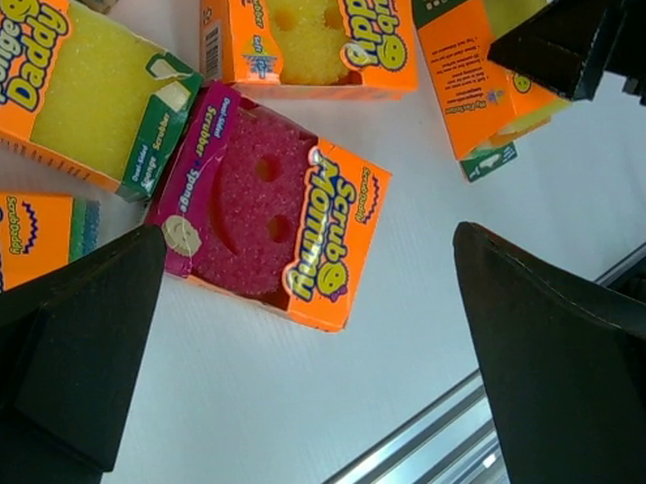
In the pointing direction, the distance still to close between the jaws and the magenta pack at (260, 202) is 3.5 in.
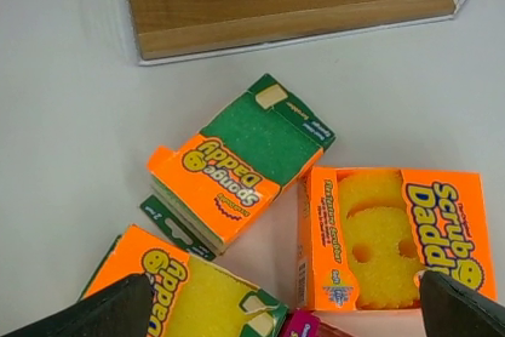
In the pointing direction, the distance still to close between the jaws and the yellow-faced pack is 5.1 in.
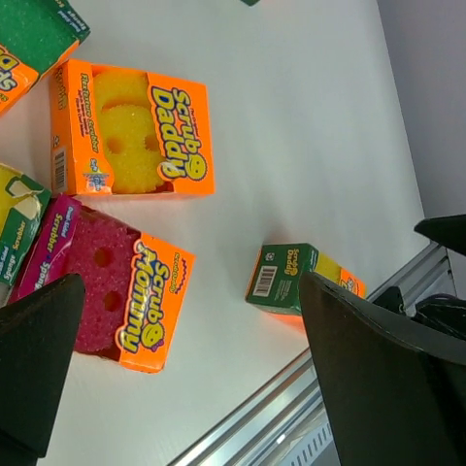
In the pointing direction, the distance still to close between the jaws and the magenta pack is 2.7 in.
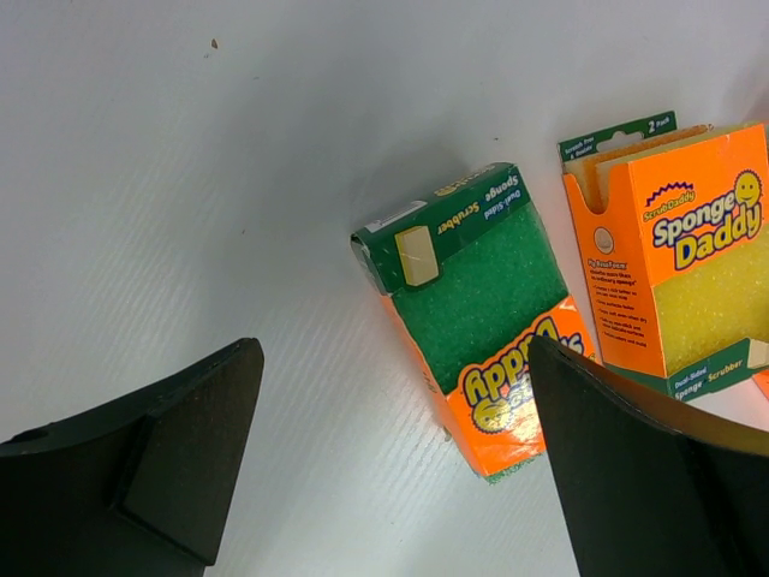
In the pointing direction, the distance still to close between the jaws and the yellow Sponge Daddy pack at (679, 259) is 2.4 in.
